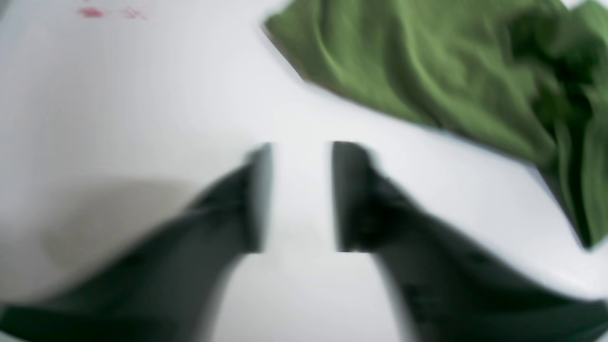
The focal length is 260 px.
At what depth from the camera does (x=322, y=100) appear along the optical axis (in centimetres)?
24.5

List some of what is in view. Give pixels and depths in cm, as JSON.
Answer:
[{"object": "green cloth", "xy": [428, 71], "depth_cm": 23.5}]

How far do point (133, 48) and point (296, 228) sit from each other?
26.0 cm

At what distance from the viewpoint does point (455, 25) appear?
9.88 inches

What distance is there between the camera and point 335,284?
0.191m

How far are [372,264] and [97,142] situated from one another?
274 millimetres

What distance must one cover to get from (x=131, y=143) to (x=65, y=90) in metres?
0.101

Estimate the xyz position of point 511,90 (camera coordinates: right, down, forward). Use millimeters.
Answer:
(176, -72, 222)

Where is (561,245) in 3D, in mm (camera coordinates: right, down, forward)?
(189, 53, 190)

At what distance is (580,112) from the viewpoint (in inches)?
8.39

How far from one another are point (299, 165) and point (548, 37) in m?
0.252

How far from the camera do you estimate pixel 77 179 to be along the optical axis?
0.762ft

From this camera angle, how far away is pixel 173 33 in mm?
277

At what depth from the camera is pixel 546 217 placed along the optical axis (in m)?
0.197

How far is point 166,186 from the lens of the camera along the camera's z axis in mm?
226
